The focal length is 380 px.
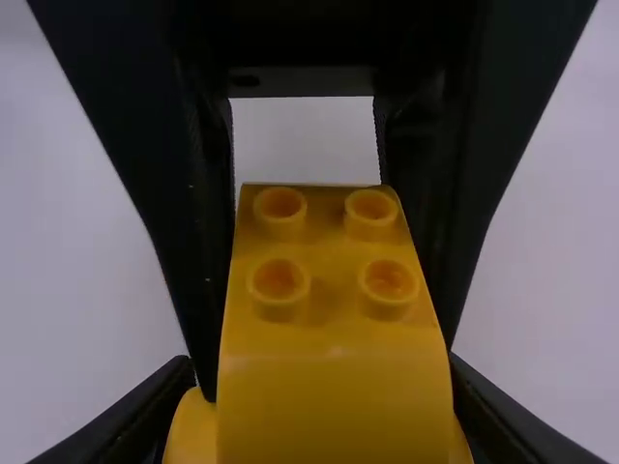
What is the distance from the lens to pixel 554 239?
0.510 feet

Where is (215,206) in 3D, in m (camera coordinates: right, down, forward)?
(-0.018, -0.006, 0.072)

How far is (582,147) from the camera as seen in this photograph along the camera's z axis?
0.679 ft

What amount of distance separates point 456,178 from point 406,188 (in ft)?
0.079

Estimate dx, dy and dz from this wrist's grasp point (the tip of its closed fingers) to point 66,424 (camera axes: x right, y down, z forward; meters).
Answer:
(-0.064, 0.014, 0.002)

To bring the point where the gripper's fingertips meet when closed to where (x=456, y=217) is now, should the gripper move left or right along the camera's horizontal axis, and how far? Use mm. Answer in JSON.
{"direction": "right", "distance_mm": 25}

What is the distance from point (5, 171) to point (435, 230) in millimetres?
182

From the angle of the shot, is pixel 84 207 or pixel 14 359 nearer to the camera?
pixel 14 359

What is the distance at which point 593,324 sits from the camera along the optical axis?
128mm

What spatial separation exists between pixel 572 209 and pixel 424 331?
15.1 cm

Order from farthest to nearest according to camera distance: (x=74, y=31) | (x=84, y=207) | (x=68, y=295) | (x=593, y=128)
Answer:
(x=593, y=128) > (x=84, y=207) > (x=68, y=295) > (x=74, y=31)

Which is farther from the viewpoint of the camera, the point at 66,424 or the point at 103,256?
the point at 103,256

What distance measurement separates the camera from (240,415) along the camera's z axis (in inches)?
2.15

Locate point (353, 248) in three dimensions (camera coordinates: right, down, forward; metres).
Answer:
(0.008, 0.002, 0.070)

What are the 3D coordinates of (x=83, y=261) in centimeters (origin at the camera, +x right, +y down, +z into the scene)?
(-8.0, 0.9, 13.2)

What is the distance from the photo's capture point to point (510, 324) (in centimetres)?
12.6

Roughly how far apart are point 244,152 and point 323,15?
0.101m

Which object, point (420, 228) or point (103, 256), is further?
point (103, 256)

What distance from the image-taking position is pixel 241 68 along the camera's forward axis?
0.096 meters

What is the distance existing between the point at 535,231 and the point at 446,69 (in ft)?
0.397

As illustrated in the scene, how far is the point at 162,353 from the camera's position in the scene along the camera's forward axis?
112 millimetres

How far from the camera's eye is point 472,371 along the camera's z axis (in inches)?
3.12

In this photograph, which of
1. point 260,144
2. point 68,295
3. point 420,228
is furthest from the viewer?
point 260,144

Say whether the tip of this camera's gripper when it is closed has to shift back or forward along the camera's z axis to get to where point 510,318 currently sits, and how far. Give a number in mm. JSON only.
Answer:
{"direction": "forward", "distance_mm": 33}

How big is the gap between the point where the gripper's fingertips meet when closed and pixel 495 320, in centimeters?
7.0

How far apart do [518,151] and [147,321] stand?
0.110 metres

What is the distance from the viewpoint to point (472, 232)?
0.067 metres
